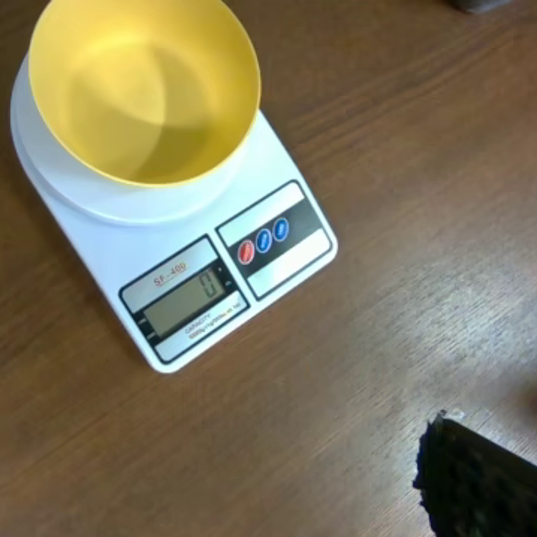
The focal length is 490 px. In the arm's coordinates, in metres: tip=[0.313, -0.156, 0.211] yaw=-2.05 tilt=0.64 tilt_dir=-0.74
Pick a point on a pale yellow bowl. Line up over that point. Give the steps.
Pale yellow bowl: at (147, 81)
Where the gripper would land: (134, 374)
Error right in the image ~ -0.001 m
Error up in the image ~ 0.175 m
Image right, in the arm's axes = (cos(yaw), sin(yaw)) = (cos(-2.05), sin(-2.05)) = (-0.461, -0.887)
Image up, in the arm's axes = (-sin(yaw), cos(yaw)) = (0.887, -0.461)
Move = error right * image right + error up * image up = -0.001 * (-0.461, -0.887) + 0.175 * (0.887, -0.461) = (0.156, -0.080) m
New position = tip + move = (0.313, -0.156) + (0.156, -0.080) = (0.469, -0.236) m
Length of the move = sqrt(0.156**2 + (-0.080)**2) = 0.175 m
Lined up already (within 0.02 m)? 0.175 >= 0.02, so no
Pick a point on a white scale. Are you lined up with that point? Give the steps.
White scale: at (196, 249)
Where the gripper would land: (134, 374)
Error right in the image ~ 0.035 m
Error up in the image ~ 0.079 m
Image right, in the arm's axes = (cos(yaw), sin(yaw)) = (cos(-2.05), sin(-2.05)) = (-0.461, -0.887)
Image up, in the arm's axes = (-sin(yaw), cos(yaw)) = (0.887, -0.461)
Move = error right * image right + error up * image up = 0.035 * (-0.461, -0.887) + 0.079 * (0.887, -0.461) = (0.054, -0.067) m
New position = tip + move = (0.313, -0.156) + (0.054, -0.067) = (0.367, -0.223) m
Length of the move = sqrt(0.054**2 + (-0.067)**2) = 0.086 m
Lined up (within 0.02 m)? 0.086 >= 0.02, so no
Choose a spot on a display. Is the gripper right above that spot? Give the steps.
Display: at (199, 289)
Where the gripper would land: (134, 374)
Error right in the image ~ 0.038 m
Error up in the image ~ 0.053 m
Image right, in the arm's axes = (cos(yaw), sin(yaw)) = (cos(-2.05), sin(-2.05)) = (-0.461, -0.887)
Image up, in the arm's axes = (-sin(yaw), cos(yaw)) = (0.887, -0.461)
Move = error right * image right + error up * image up = 0.038 * (-0.461, -0.887) + 0.053 * (0.887, -0.461) = (0.029, -0.058) m
New position = tip + move = (0.313, -0.156) + (0.029, -0.058) = (0.342, -0.214) m
Length of the move = sqrt(0.029**2 + (-0.058)**2) = 0.065 m
Lined up (within 0.02 m)? 0.065 >= 0.02, so no
